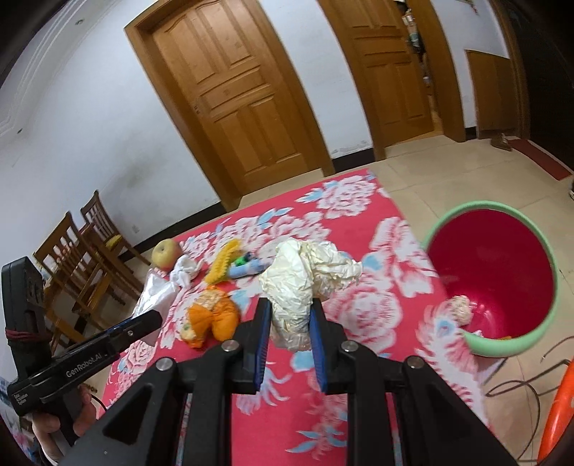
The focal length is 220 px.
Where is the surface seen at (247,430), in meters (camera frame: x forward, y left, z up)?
(0.160, 0.040, -0.179)

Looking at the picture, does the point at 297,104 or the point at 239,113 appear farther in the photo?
the point at 239,113

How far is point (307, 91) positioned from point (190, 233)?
4.287ft

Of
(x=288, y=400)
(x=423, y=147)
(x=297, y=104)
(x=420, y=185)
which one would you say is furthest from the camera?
(x=423, y=147)

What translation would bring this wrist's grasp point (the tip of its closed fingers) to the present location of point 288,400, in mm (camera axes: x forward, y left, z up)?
(46, 1, -108)

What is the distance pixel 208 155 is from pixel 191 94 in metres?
0.591

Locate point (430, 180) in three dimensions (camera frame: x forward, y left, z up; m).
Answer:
(1.166, -0.931, 0.450)

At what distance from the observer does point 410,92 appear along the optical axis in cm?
139.1

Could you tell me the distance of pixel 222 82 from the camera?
1317 mm

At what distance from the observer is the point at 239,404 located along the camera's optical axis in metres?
0.185

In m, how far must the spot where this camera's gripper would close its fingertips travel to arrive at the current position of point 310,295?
0.024

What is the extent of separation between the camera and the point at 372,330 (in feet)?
0.644

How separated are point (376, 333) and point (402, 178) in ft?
4.657

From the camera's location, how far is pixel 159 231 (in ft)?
6.687

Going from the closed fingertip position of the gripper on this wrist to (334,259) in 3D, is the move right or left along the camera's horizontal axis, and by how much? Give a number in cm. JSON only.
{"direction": "right", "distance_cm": 2.7}

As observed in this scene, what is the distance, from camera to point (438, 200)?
3.354ft

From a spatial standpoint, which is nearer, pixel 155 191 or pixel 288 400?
pixel 288 400

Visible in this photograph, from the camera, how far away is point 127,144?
4.541ft

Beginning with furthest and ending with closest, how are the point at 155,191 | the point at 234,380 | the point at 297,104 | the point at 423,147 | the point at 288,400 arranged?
the point at 155,191, the point at 423,147, the point at 297,104, the point at 288,400, the point at 234,380

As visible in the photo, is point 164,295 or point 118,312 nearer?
point 164,295

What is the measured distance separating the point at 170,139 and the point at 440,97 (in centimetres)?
238.2

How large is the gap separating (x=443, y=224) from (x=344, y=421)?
1.001 feet

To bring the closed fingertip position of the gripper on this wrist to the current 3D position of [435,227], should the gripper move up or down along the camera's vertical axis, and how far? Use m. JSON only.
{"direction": "up", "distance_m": 0.069}

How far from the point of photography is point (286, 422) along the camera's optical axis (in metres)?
0.158

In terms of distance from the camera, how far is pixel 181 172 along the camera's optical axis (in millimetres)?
1628

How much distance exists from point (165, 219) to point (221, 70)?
4.883 feet

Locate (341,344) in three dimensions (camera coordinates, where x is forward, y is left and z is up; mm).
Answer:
(78, -21, -37)
